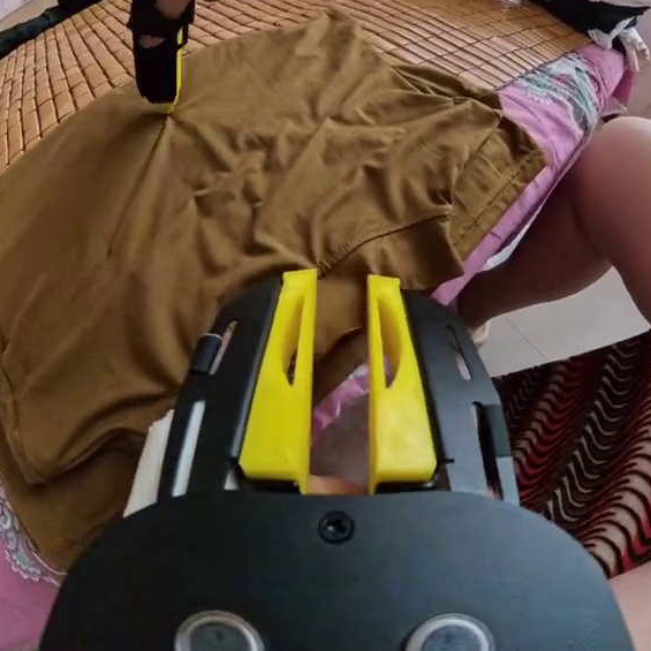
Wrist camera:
1. Distance of the spot at <380, 24> from the lens?
13.1 in
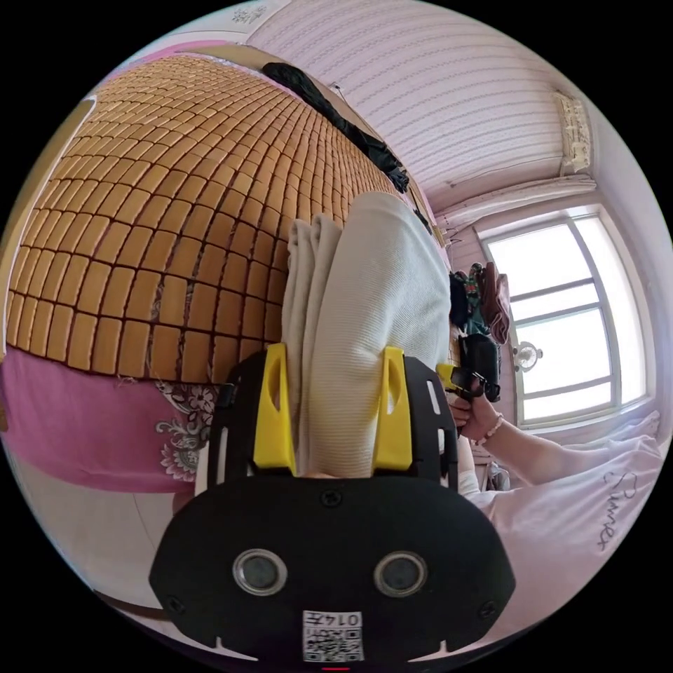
2. Distance of the spot at <465, 227> from the lens?
79.4 in
